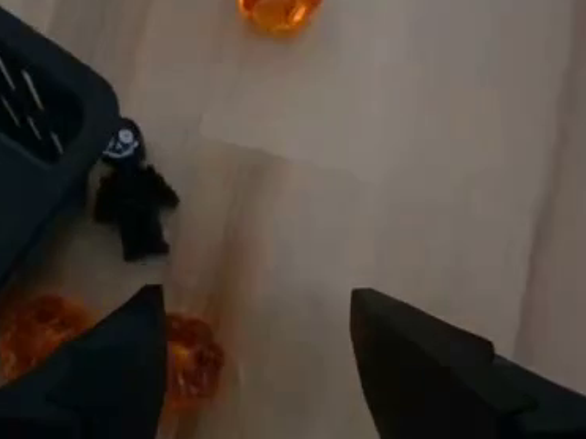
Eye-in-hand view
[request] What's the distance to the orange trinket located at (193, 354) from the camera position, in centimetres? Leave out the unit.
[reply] 12.2
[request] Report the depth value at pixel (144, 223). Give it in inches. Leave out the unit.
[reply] 4.8
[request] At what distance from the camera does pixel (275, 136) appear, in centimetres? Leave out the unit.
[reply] 13.7
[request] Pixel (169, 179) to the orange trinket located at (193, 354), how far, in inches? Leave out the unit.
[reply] 1.8
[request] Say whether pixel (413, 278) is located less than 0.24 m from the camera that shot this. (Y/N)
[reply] Y
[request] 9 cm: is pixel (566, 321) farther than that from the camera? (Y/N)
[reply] Y
